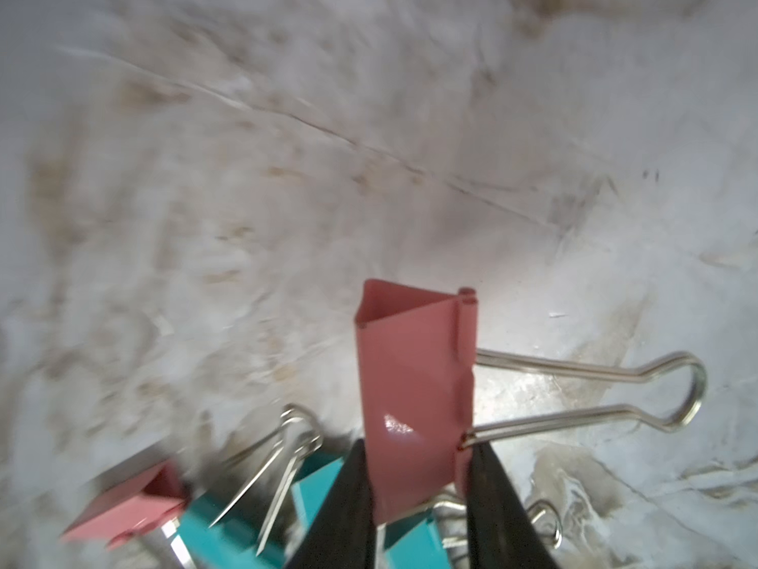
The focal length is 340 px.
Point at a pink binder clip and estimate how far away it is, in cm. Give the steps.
Pixel: (137, 506)
Edge pixels: (111, 488), (134, 536)
Apparent size = sqrt((134 - 111)**2 + (536 - 488)**2) = 53 px
True size ~ 2.6 cm
Distance from the camera = focal length * true size / apparent size = 340 * 2.6 / 53 = 16.7 cm
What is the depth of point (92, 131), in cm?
15.3
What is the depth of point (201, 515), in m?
0.153
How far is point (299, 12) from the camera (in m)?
0.139
